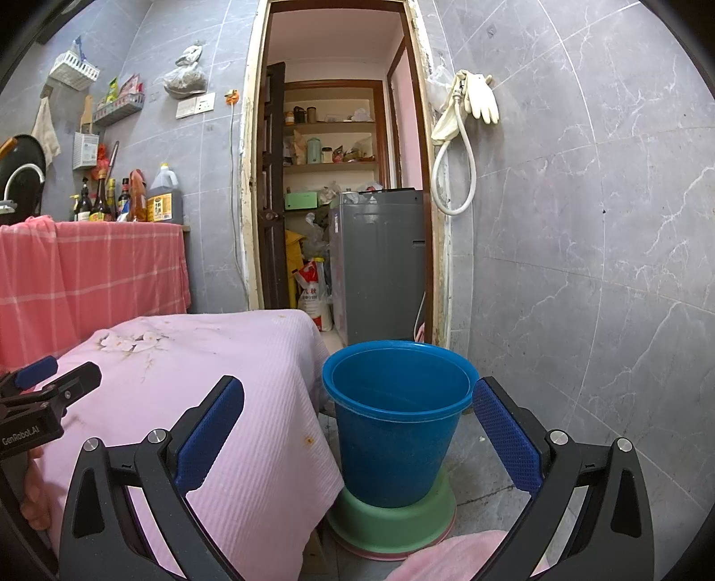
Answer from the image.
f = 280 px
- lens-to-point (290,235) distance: 180.5 cm
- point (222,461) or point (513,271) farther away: point (513,271)
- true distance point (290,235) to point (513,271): 145.2 cm
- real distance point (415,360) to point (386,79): 241.2 cm
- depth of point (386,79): 182.9 cm
